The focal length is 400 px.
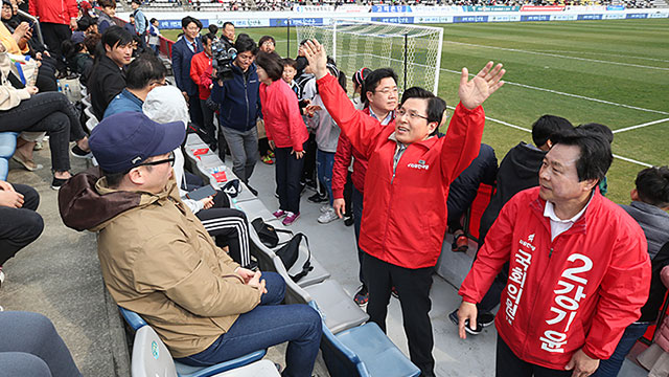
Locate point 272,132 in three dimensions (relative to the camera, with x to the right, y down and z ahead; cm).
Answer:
(-75, -68, 479)

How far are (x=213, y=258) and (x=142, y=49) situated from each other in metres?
8.48

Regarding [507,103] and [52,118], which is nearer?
[52,118]

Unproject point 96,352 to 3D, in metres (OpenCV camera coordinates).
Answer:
(-1.37, 0.94, 2.29)

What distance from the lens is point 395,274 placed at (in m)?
2.65

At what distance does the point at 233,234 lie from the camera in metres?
3.13

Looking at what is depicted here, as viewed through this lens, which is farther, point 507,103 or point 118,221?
point 507,103

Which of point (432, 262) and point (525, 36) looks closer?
point (432, 262)

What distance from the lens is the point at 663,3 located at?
55.8 meters

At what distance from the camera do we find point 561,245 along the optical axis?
178 cm

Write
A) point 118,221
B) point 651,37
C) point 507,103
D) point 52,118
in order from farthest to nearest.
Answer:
point 651,37
point 507,103
point 52,118
point 118,221

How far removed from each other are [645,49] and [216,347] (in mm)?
25930

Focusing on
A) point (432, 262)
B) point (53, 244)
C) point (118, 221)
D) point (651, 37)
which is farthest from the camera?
point (651, 37)

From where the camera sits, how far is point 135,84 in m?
3.41

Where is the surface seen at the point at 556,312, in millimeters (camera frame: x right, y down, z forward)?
(1024, 571, 1830)

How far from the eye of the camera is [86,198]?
1710 millimetres

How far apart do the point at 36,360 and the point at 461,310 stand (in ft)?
6.02

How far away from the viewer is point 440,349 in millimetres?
3123

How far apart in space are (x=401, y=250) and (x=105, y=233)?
5.46 ft

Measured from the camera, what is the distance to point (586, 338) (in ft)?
5.91

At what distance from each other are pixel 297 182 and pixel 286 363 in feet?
9.39

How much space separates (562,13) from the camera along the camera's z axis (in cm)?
4191

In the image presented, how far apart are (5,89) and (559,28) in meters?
37.1
